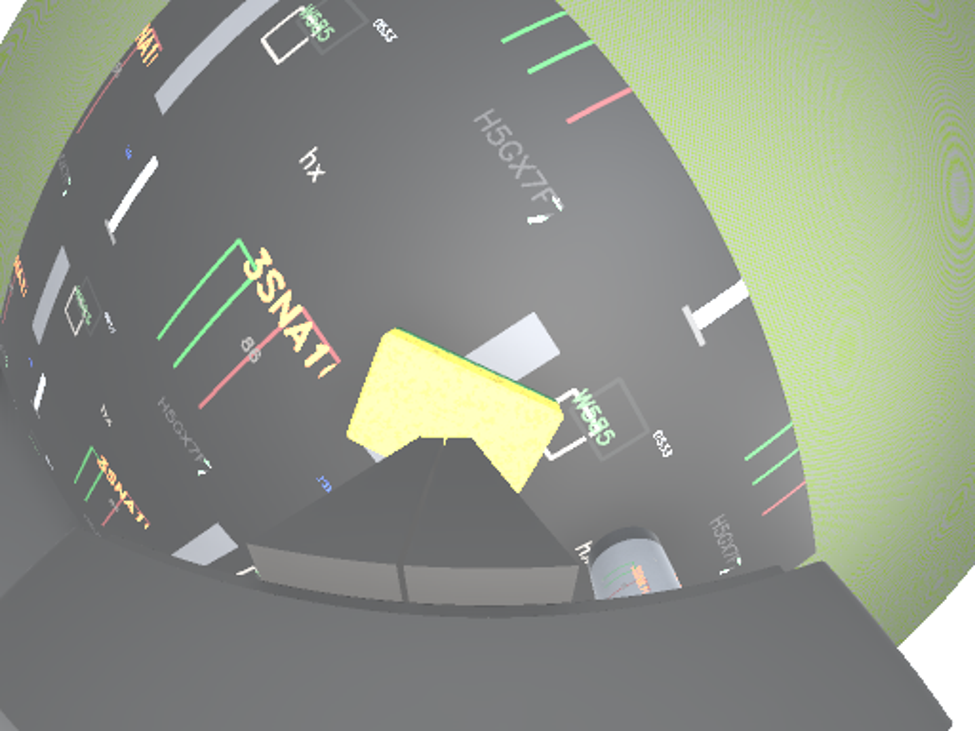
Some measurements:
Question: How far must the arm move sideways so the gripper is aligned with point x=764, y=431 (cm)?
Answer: I need to move sideways to line up with point x=764, y=431, and the move is 22.5 cm right.

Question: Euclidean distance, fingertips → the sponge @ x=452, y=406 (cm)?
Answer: Distance from the claw tips to the sponge @ x=452, y=406 is estimated at 11.9 cm.

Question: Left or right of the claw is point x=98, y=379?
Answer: To center on point x=98, y=379, the arm must translate left.

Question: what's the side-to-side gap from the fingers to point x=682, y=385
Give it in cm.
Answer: The lateral offset of point x=682, y=385 from the gripper fingertips is 14.3 cm right.

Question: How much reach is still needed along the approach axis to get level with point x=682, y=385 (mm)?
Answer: The fingertips would draw even with point x=682, y=385 after a forward move of 133 mm.

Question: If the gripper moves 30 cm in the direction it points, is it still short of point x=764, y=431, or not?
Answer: No.

